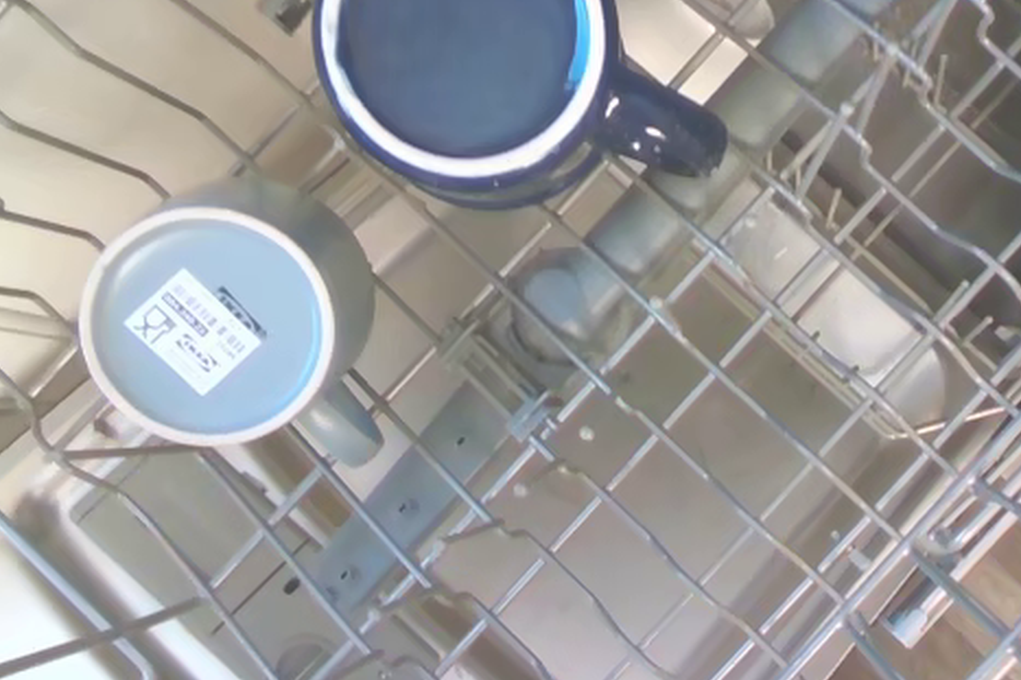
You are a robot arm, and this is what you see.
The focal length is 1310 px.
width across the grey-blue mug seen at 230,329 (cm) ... 9.5
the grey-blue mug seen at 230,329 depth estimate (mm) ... 416
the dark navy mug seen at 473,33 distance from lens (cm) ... 41.6
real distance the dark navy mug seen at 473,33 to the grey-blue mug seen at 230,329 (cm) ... 12.1
